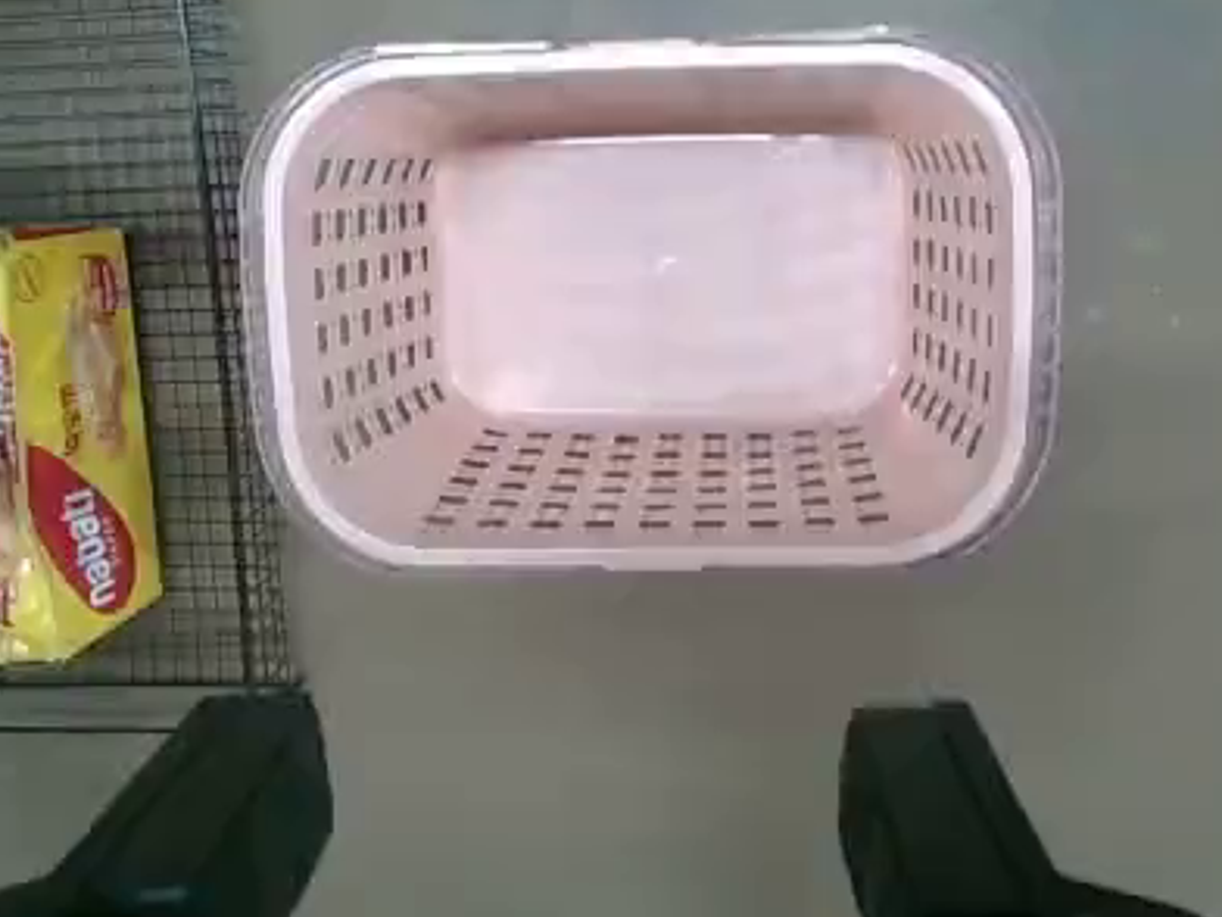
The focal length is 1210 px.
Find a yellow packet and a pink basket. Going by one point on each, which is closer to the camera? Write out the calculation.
Yellow packet: at (48, 460), depth ~ 56.4 cm
Pink basket: at (646, 522), depth ~ 49.4 cm
Compare the depths: 49.4 < 56.4
Closer to the camera: pink basket
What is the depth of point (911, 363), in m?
0.591
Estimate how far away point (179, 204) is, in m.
0.622
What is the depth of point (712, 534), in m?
0.479
